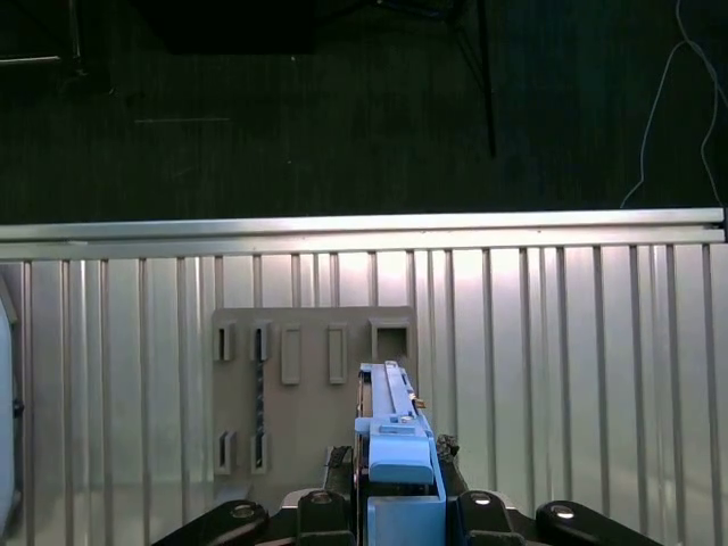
- What's the length of the vector from the spot at 716,237 to the spot at 255,374?
[A] 8.1 centimetres
[B] 50.7 centimetres
[C] 15.0 centimetres
[D] 27.6 centimetres
- B
- Checking: how far is the spot at 557,321 from my camera right now?
[A] 17.8 centimetres
[B] 29.0 centimetres
[C] 47.4 centimetres
[D] 77.3 centimetres
- C
- Give me the range from the camera to the spot at 716,237.
[A] 47.7 centimetres
[B] 68.8 centimetres
[C] 33.1 centimetres
- A
- How far from the camera would you say the spot at 157,505 is?
[A] 475.5 centimetres
[B] 45.6 centimetres
[C] 99.6 centimetres
[D] 217.7 centimetres
- B
- What depth would a depth sensor at the camera report for the spot at 52,206?
[A] 127.0 centimetres
[B] 197.6 centimetres
[C] 307.4 centimetres
- A
